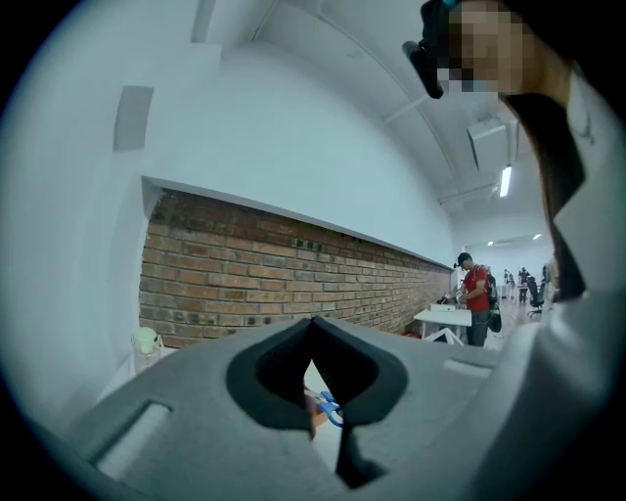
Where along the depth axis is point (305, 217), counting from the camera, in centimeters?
71.2 centimeters.
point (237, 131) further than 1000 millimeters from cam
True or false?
False.
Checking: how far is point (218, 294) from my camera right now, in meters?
0.570 meters.
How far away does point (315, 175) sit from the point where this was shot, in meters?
0.742 meters.
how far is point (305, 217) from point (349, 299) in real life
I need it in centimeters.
64.6 centimeters.
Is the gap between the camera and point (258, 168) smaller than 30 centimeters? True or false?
False.
